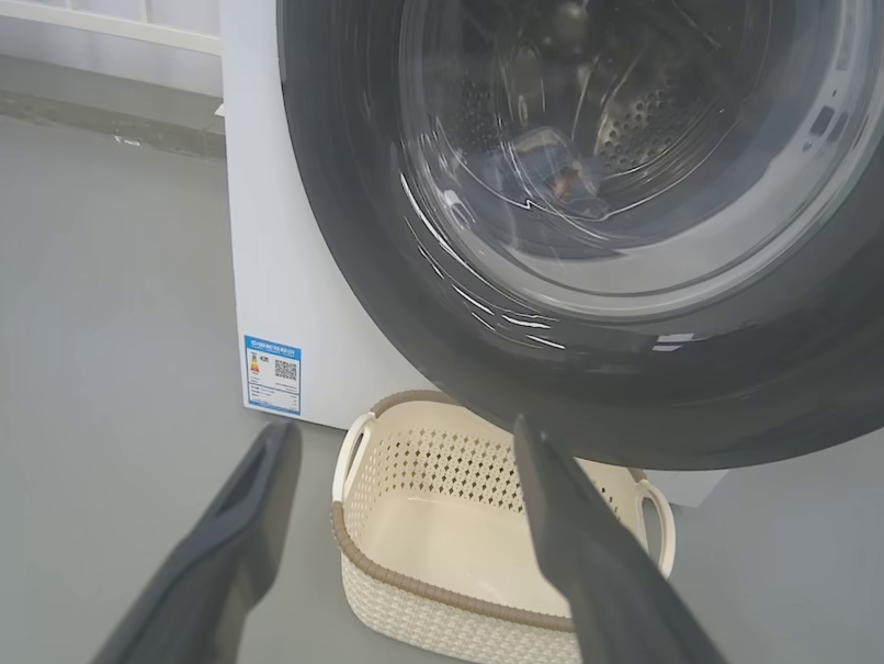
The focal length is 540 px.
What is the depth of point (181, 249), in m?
0.919
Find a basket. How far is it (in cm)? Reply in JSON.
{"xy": [508, 611], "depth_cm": 37.5}
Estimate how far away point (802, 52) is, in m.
0.365
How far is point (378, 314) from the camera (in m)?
0.444
